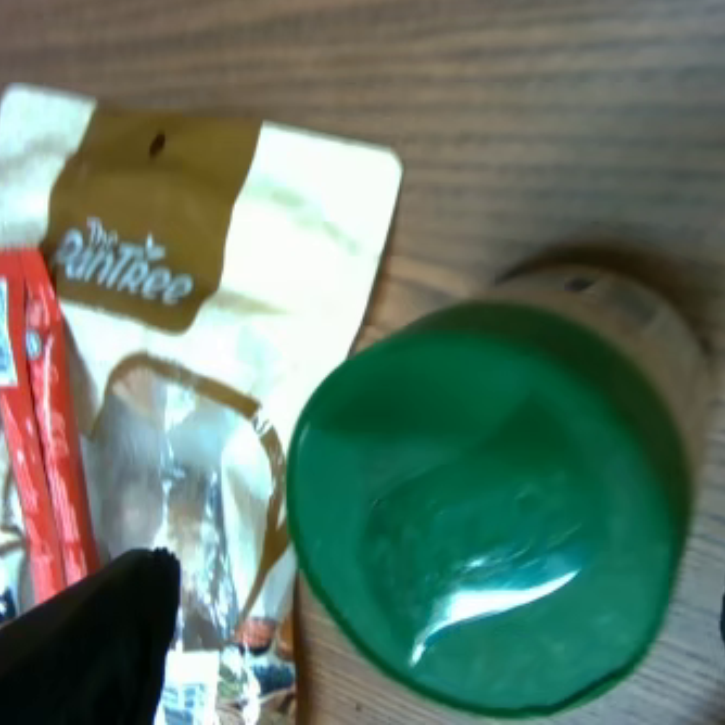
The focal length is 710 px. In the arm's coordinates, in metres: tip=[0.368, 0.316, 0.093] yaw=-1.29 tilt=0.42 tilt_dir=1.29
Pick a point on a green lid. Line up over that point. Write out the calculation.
Green lid: at (487, 472)
Spot straight below the gripper: (473, 558)
Offset right in the picture ≈ 0.002 m
Offset up in the picture ≈ 0.013 m
Picture right, in the arm's axes = (cos(yaw), sin(yaw)) = (cos(-1.29), sin(-1.29)) = (0.277, -0.961)
Picture up, in the arm's axes = (-sin(yaw), cos(yaw)) = (0.961, 0.277)
Move = offset right * picture right + offset up * picture up = 0.002 * (0.277, -0.961) + 0.013 * (0.961, 0.277) = (0.013, 0.002) m
New position = tip + move = (0.368, 0.316) + (0.013, 0.002) = (0.381, 0.318) m
Distance to move = sqrt(0.013^2 + 0.002^2) = 0.013 m
Lined up to begin with (within 0.02 m)? 0.013 < 0.02, so yes
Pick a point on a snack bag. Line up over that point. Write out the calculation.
Snack bag: at (207, 222)
Spot straight below the gripper: (473, 558)
Offset right in the picture ≈ -0.108 m
Offset up in the picture ≈ 0.043 m
Picture right, in the arm's axes = (cos(yaw), sin(yaw)) = (cos(-1.29), sin(-1.29)) = (0.277, -0.961)
Picture up, in the arm's axes = (-sin(yaw), cos(yaw)) = (0.961, 0.277)
Move = offset right * picture right + offset up * picture up = -0.108 * (0.277, -0.961) + 0.043 * (0.961, 0.277) = (0.011, 0.116) m
New position = tip + move = (0.368, 0.316) + (0.011, 0.116) = (0.379, 0.432) m
Distance to move = sqrt(0.011^2 + 0.116^2) = 0.117 m
Lined up to begin with (within 0.02 m)? 0.117 >= 0.02, so no
